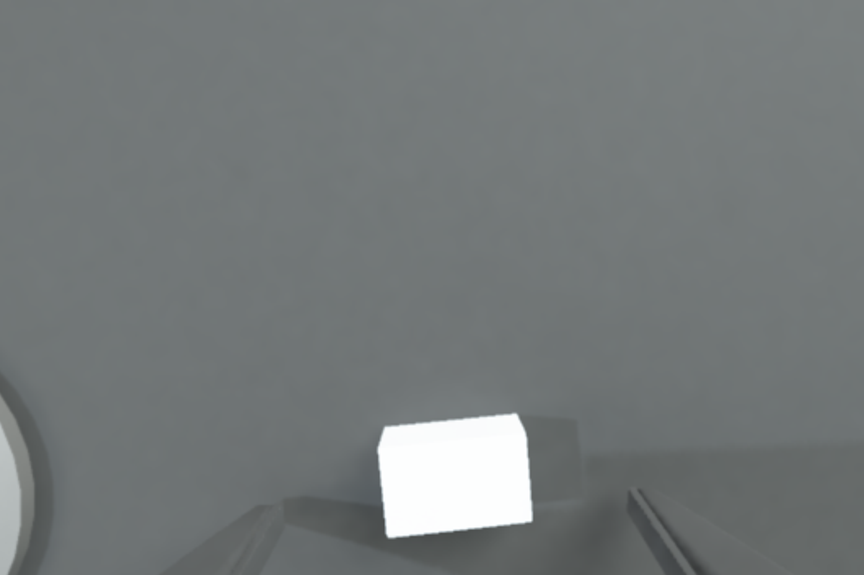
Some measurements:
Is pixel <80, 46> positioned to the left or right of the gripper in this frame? left
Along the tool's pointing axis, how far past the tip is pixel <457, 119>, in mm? 10
